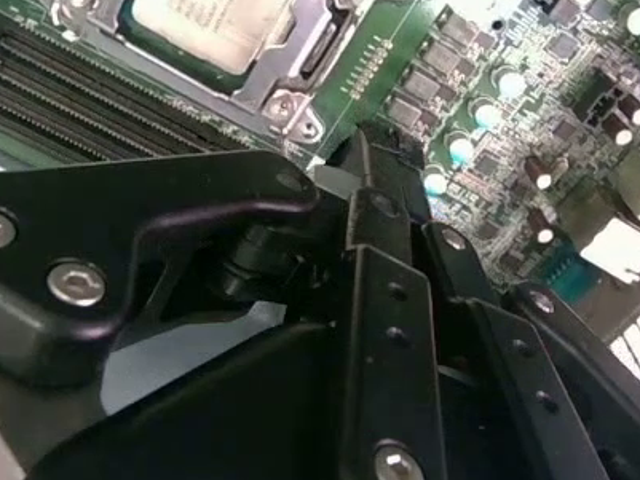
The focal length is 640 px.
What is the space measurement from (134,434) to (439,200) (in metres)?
0.175

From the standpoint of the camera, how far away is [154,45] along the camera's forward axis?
7.54 inches

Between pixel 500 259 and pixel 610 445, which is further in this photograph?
pixel 500 259

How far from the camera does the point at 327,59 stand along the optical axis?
0.193 metres

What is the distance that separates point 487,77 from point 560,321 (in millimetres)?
109

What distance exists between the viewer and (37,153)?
0.218 meters

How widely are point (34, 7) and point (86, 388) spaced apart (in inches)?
6.36

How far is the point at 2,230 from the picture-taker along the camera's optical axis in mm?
72

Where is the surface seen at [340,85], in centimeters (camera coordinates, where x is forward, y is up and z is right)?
(20.2, 5.0, 0.7)

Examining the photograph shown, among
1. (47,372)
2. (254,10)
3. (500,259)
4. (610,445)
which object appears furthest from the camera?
(500,259)

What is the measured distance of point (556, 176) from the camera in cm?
21.4

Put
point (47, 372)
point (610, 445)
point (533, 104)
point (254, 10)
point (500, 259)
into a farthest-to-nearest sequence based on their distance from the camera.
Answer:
point (500, 259) > point (533, 104) > point (254, 10) > point (610, 445) > point (47, 372)

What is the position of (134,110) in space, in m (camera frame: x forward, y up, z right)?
(0.208, 0.043, -0.061)

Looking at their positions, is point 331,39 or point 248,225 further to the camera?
point 331,39

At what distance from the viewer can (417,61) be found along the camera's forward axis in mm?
196

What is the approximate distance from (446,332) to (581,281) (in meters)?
0.143

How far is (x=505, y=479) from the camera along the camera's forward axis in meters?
0.077

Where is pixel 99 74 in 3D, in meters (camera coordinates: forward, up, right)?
(0.201, 0.053, -0.071)

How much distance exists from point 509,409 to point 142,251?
0.052 m

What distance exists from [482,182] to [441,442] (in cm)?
16.1

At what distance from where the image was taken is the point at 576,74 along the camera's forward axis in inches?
7.74

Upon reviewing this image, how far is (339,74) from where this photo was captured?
0.200 meters

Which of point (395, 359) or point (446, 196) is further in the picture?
point (446, 196)
